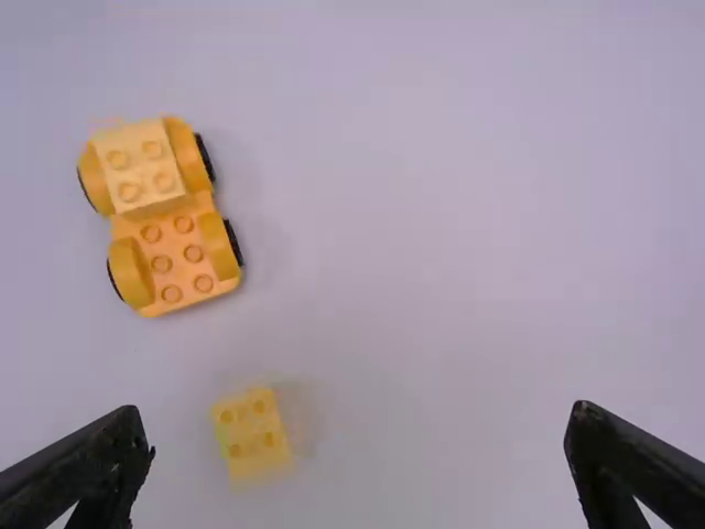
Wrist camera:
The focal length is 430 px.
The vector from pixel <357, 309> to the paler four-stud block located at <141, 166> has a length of one hundred thirty-one millimetres.
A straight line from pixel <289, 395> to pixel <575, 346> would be one hundred seventy-eight millimetres long.
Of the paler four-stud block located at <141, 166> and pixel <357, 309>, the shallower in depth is the paler four-stud block located at <141, 166>.
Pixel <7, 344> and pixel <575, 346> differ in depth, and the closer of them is pixel <7, 344>.
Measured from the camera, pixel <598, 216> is two hundred seventy-nine millimetres away.
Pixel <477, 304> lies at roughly two hundred fifty-nine millimetres from the camera.
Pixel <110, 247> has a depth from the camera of two hundred two millimetres.
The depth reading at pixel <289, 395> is two hundred thirty-six millimetres.
